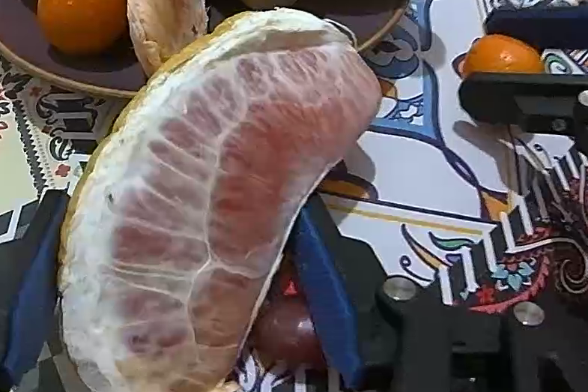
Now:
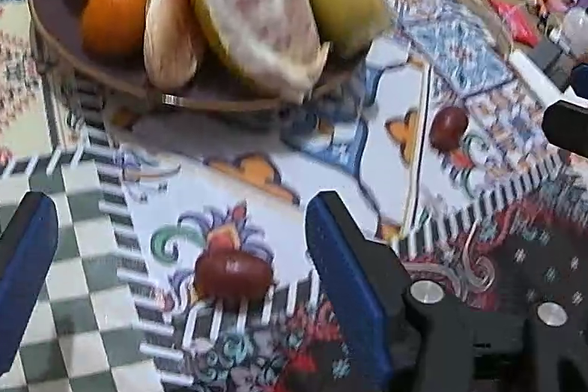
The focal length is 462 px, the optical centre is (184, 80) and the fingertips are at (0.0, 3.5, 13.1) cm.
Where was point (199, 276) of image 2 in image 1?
[259, 334]
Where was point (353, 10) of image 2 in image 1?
out of view
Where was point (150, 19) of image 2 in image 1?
out of view
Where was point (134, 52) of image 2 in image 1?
[115, 39]
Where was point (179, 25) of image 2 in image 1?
out of view
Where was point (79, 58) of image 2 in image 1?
[48, 66]
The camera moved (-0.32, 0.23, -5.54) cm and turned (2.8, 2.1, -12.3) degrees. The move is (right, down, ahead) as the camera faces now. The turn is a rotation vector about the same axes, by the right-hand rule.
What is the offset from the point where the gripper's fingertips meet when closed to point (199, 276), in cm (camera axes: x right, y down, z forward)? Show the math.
In image 1: (259, 334)
Lens distortion: too large to triangulate
Depth: about 15.0 cm
Right of the camera: about 0.5 cm
Down from the camera: about 6.8 cm
From the fingertips = (right, down, depth) - fingertips = (0.5, 6.8, 15.0) - (0.0, 3.5, 13.1) = (0.5, 3.3, 1.9) cm
Between the fingers? no
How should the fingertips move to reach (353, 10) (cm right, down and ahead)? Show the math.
In image 1: out of view, so can't triangulate
Depth: about 19.9 cm
Right of the camera: about 7.7 cm
Down from the camera: about -3.2 cm
From the fingertips = (right, down, depth) - fingertips = (7.7, -3.2, 19.9) - (0.0, 3.5, 13.1) = (7.7, -6.7, 6.8) cm
Between the fingers? no
